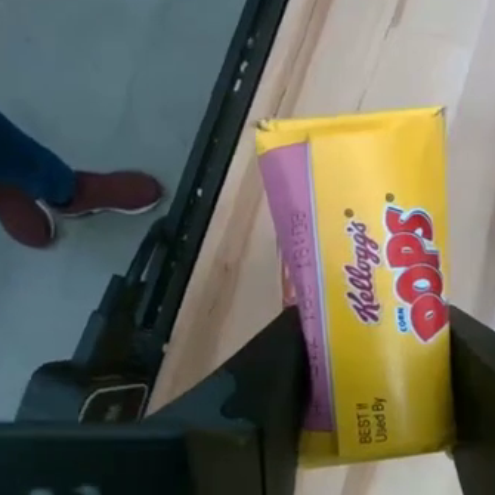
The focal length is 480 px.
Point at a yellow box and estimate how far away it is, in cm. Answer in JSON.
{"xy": [377, 275], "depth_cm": 8.1}
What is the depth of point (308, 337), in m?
0.085
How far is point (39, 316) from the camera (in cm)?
104.9
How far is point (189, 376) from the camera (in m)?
0.222
